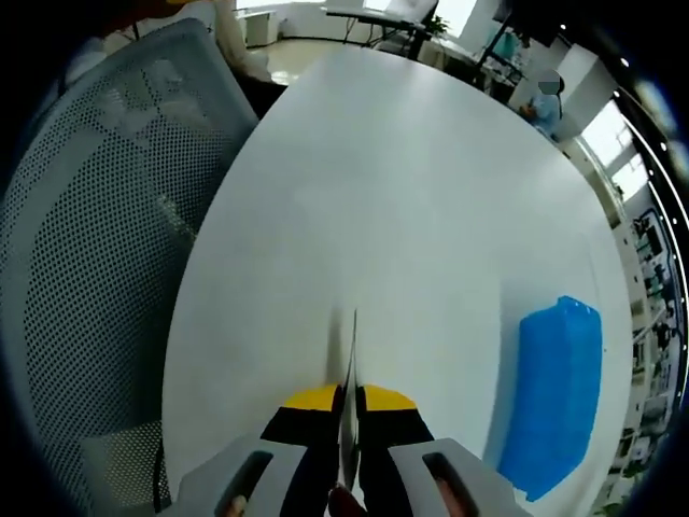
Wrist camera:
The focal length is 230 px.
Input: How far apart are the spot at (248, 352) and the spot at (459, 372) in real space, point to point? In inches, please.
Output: Close to 5.4 in.
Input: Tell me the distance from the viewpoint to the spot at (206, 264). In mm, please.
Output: Estimated at 129 mm.
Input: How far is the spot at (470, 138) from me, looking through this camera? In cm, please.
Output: It's about 24.4 cm away.
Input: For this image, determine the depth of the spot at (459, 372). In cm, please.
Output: Somewhere near 13.5 cm.
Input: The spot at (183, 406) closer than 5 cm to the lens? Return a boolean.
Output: false
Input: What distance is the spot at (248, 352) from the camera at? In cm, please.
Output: About 11.8 cm from the camera.
